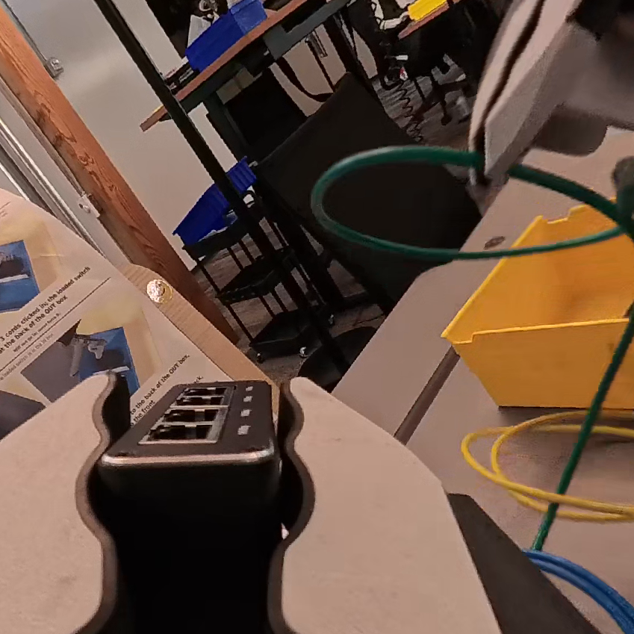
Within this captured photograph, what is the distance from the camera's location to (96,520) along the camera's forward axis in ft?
0.283

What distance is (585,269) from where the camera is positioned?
2.415ft

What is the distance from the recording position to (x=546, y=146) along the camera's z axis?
31.9 cm

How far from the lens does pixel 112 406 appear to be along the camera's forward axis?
110mm

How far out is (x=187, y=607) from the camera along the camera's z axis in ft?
0.288

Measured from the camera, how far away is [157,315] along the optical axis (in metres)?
0.549

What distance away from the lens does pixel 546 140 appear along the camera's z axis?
31.7 cm
